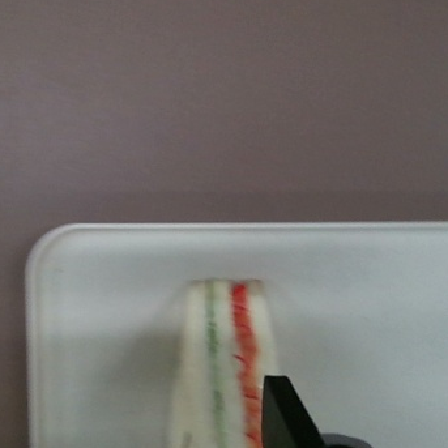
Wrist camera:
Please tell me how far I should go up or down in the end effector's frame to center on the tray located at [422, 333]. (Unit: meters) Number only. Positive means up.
-0.056

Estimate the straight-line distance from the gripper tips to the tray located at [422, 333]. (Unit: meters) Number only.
0.271

